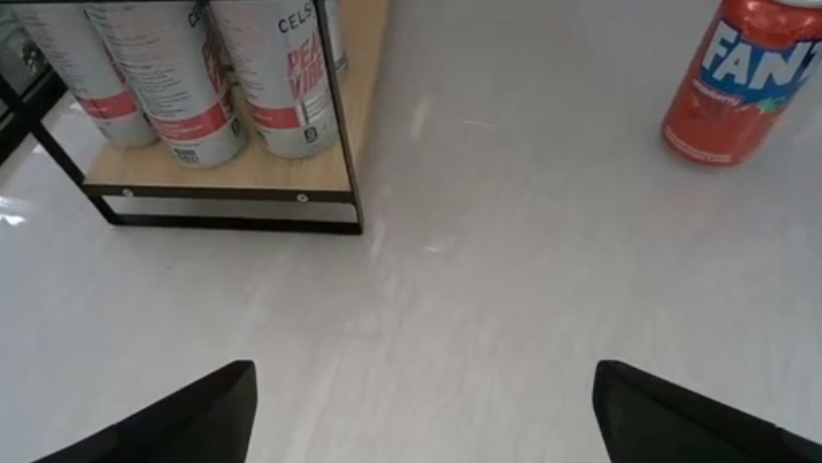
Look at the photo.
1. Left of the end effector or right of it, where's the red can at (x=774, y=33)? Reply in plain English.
With the gripper as reference, the red can sits to the right.
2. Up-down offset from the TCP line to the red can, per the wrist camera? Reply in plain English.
To line the gripper up with the red can in its own frame, it must move 9.2 centimetres up.
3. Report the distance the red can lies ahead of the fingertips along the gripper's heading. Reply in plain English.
Measured along the approach axis, the fingertips are short of the red can by 22.1 centimetres.
